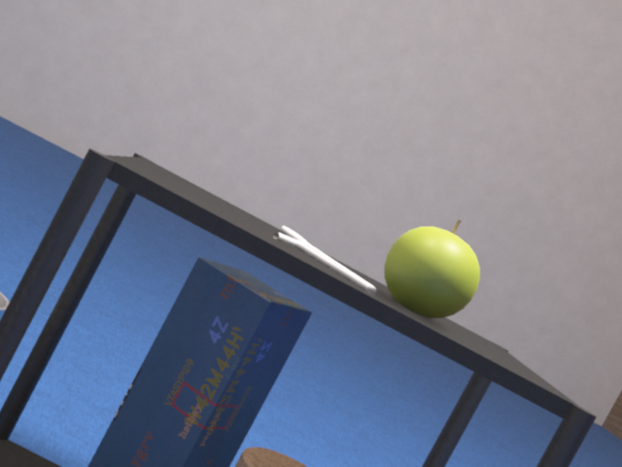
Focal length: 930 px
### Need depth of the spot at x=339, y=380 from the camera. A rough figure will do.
1.81 meters

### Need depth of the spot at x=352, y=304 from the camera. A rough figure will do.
0.54 meters

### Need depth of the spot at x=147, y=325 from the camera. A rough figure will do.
1.42 meters

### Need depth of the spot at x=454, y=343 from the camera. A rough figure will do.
0.55 meters

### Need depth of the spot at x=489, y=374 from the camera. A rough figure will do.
0.55 meters

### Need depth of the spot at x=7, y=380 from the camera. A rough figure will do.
0.89 meters

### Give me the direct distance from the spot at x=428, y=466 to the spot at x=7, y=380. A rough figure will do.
0.41 meters

